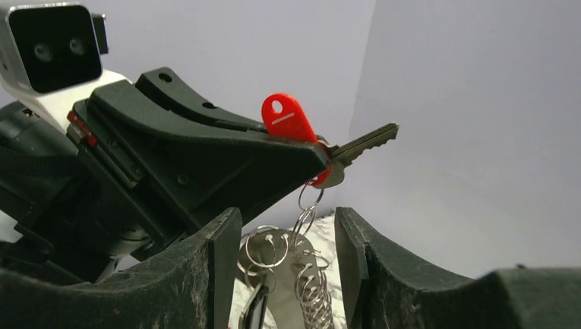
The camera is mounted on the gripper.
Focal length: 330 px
farther from lens, the spot at x=497, y=30 or the spot at x=136, y=183 ... spot at x=497, y=30
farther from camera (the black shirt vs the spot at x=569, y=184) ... Not visible
the spot at x=96, y=55 range from camera (centimeters) ... 19.2
closer to viewer the spot at x=491, y=115 vs the red-headed key ... red-headed key
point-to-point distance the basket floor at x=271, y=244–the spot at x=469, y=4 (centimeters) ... Not found
